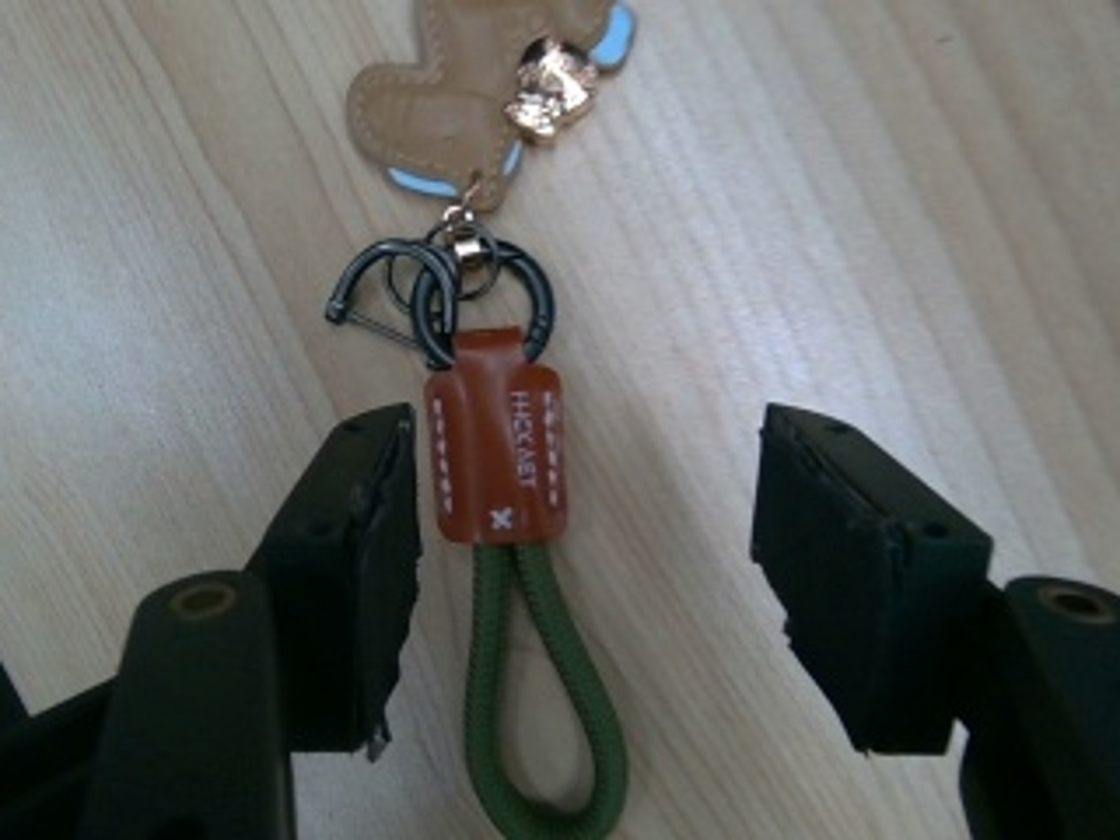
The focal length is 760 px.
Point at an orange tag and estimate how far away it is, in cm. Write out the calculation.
Position in the image: (491, 397)
Endpoints: (490, 330), (499, 540)
Apparent span = sqrt((499 - 490)^2 + (540 - 330)^2) = 210 px
True span: about 3.9 cm
Depth = focal length * true span / apparent span = 760 * 3.9 / 210 = 14.1 cm
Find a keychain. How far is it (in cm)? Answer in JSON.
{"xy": [449, 113], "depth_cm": 14.5}
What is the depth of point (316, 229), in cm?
15.1
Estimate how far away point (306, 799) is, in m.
0.157
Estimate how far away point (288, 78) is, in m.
0.149
